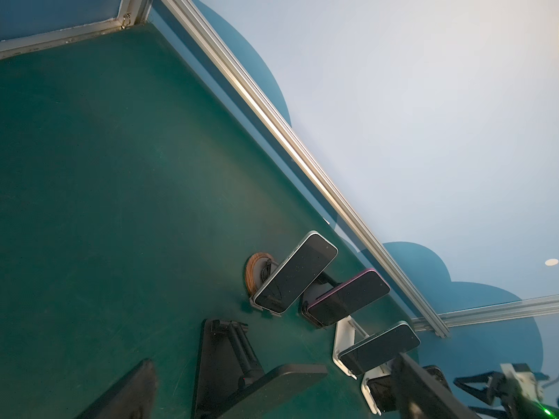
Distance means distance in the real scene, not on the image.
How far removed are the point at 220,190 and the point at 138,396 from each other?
356 millimetres

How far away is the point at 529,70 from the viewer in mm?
388

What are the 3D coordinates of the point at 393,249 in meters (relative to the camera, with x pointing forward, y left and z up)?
(0.677, -0.328, -0.110)

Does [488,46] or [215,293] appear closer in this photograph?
[215,293]

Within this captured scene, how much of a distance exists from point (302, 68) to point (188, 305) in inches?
16.89

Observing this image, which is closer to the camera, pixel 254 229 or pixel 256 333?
pixel 256 333

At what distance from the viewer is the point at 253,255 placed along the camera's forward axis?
401 millimetres

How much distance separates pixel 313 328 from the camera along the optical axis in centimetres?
44.8

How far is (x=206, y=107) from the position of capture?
1.540 feet

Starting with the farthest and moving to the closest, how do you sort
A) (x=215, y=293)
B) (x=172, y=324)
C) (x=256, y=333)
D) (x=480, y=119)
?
1. (x=480, y=119)
2. (x=256, y=333)
3. (x=215, y=293)
4. (x=172, y=324)

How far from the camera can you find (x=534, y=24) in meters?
0.36

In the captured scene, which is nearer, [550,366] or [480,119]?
[480,119]

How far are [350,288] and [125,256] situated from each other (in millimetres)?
340

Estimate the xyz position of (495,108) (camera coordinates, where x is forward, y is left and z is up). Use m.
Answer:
(0.427, -0.379, 0.165)

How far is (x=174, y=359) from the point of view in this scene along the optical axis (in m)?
0.26

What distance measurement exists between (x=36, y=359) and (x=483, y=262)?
34.58 inches

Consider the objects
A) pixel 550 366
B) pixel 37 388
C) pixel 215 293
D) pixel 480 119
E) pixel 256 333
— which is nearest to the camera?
pixel 37 388

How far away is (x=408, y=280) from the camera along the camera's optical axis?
27.29 inches

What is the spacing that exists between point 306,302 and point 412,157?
362mm

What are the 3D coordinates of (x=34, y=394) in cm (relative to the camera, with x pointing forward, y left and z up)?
(18.1, 20.1, -14.2)

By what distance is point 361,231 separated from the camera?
2.011 ft

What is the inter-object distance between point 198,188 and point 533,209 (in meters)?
0.70

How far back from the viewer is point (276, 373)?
0.20 meters
